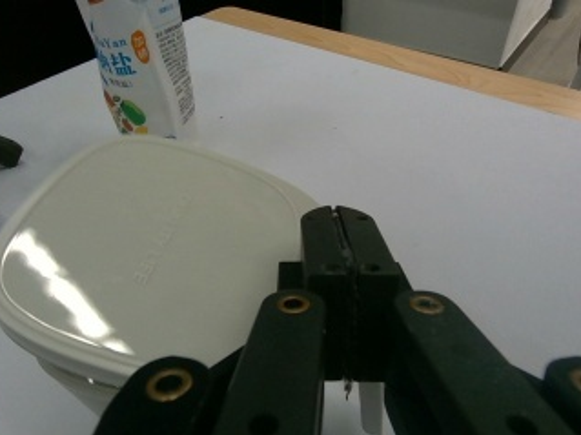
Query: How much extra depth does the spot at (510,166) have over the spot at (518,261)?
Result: 0.062 meters
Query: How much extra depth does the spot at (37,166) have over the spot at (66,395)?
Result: 0.149 meters
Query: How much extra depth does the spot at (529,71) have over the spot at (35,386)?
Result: 1.436 meters
